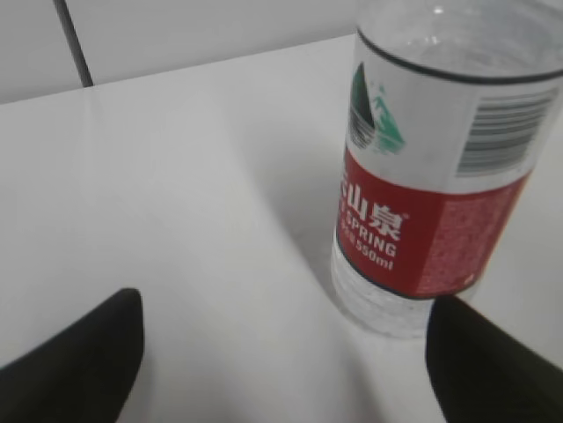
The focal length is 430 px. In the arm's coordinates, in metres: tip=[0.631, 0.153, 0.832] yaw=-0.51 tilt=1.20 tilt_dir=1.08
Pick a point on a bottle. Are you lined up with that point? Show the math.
Bottle: at (431, 195)
Going straight down, the gripper lands at: (293, 409)
Gap right in the image: about 0.041 m
Gap up in the image: about 0.025 m
Image right, in the arm's axes = (cos(yaw), sin(yaw)) = (cos(-0.51), sin(-0.51)) = (0.873, -0.488)
Image up, in the arm's axes = (-sin(yaw), cos(yaw)) = (0.488, 0.873)
Move = gap right * image right + gap up * image up = 0.041 * (0.873, -0.488) + 0.025 * (0.488, 0.873) = (0.048, 0.002) m
Goal = tip + move = (0.631, 0.153) + (0.048, 0.002) = (0.679, 0.155) m
Length of the move = sqrt(0.048^2 + 0.002^2) = 0.048 m
Lined up (within 0.02 m)? 0.048 >= 0.02, so no
